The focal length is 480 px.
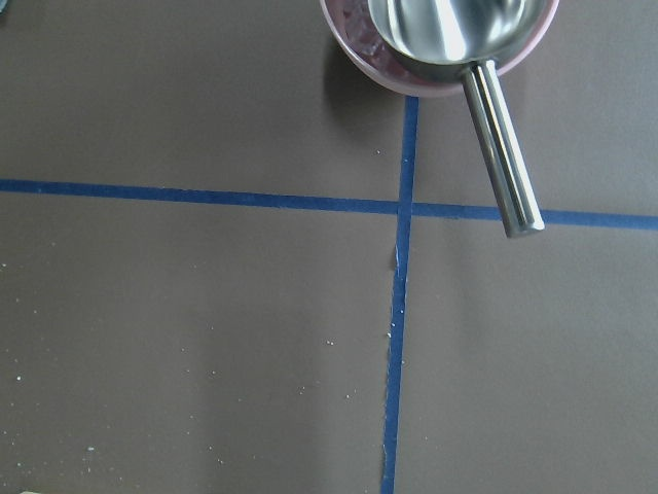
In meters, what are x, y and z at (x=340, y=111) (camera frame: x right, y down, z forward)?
(0.008, -0.102, 0.362)

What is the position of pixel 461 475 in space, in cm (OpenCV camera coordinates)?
(9.7, 17.1, 35.3)

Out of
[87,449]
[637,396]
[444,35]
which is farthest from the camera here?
[87,449]

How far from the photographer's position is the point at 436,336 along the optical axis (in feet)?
1.166

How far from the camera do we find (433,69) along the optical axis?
0.264 m

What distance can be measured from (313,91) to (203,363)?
0.226 m

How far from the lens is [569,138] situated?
0.351 meters

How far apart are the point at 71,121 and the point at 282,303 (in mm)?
220

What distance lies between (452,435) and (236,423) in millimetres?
163

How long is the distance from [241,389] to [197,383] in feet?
0.112

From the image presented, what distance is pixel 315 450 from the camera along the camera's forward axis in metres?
0.360

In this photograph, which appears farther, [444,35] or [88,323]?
[88,323]

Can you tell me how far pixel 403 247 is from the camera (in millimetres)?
358

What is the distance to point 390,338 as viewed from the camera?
358 mm

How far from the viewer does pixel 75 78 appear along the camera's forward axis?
37.6 cm

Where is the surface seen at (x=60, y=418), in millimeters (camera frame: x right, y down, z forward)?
(-213, 136, 373)

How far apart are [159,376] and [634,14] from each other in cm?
44.9

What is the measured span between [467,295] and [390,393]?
0.093 m

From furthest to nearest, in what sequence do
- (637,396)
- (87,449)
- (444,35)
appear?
(87,449)
(637,396)
(444,35)

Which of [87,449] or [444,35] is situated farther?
[87,449]

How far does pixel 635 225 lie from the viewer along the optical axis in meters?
0.347

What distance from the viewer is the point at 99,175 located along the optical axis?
37.4 cm
